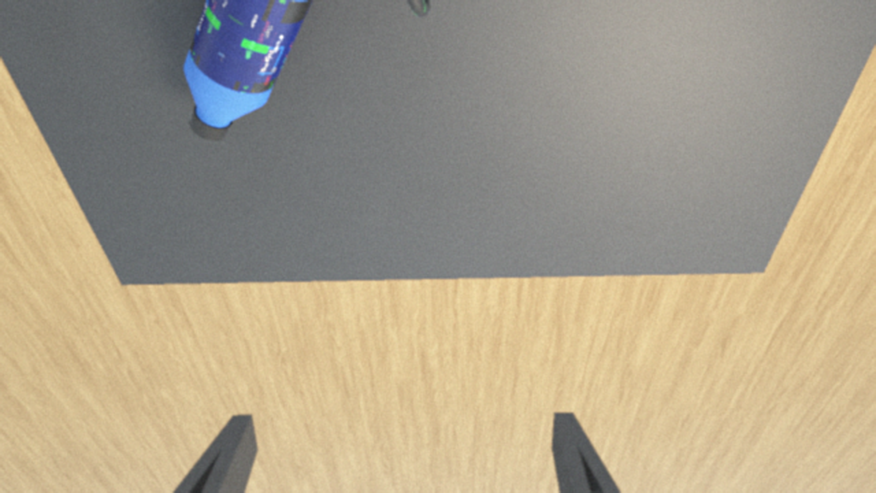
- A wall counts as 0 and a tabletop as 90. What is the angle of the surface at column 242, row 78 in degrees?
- 74 degrees
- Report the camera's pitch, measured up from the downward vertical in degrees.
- 46 degrees
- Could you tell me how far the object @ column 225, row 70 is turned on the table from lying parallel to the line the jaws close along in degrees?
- 59 degrees
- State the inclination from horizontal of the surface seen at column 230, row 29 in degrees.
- 19 degrees
